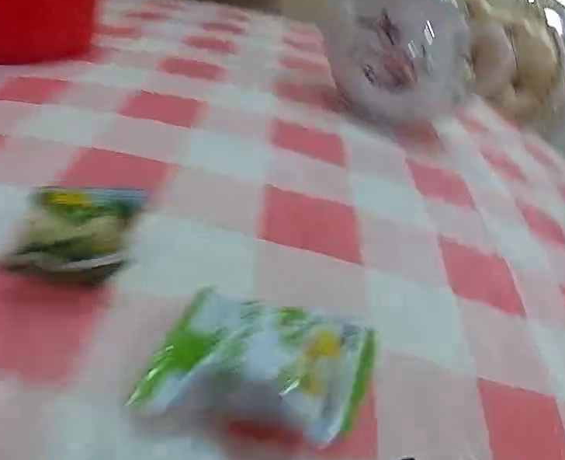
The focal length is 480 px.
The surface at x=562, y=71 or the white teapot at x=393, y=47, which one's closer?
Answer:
the white teapot at x=393, y=47
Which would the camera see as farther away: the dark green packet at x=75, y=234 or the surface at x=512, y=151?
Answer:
the surface at x=512, y=151
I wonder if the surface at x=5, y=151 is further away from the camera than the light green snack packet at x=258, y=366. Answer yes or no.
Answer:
yes
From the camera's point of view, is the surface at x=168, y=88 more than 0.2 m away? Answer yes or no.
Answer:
yes
